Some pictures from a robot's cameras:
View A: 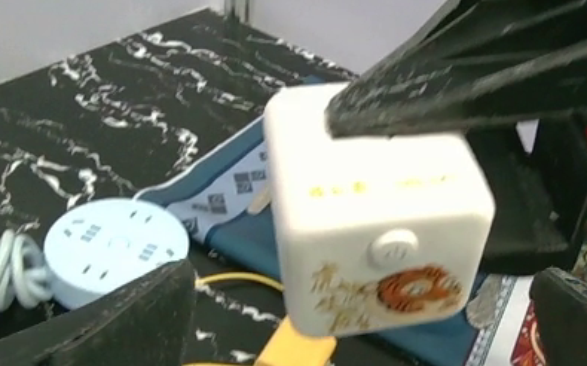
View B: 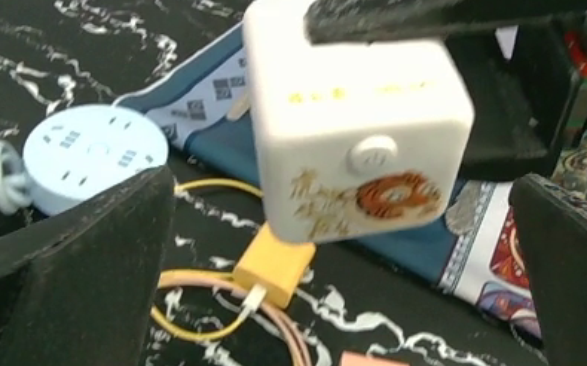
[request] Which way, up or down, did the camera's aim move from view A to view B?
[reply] down
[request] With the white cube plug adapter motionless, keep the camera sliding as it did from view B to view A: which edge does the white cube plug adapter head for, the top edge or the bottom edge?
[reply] the bottom edge
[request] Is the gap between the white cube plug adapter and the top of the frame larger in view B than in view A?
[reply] no
